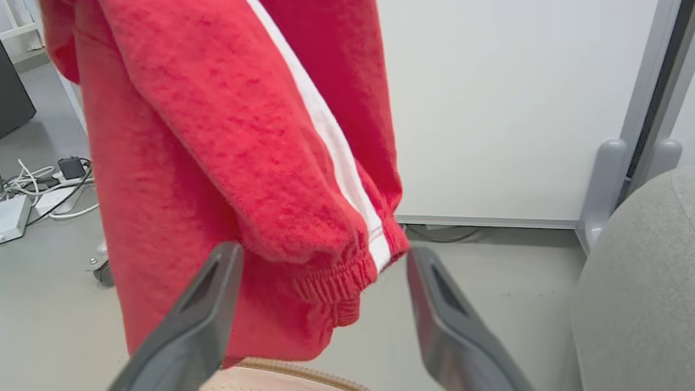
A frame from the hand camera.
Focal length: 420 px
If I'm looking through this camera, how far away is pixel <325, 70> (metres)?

0.143 m

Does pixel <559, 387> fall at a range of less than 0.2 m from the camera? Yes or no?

no

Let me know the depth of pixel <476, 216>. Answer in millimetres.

811 mm

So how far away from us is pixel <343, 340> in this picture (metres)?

0.682 m

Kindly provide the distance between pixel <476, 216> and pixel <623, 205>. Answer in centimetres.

34.3 cm

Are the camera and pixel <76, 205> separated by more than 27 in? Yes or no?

yes

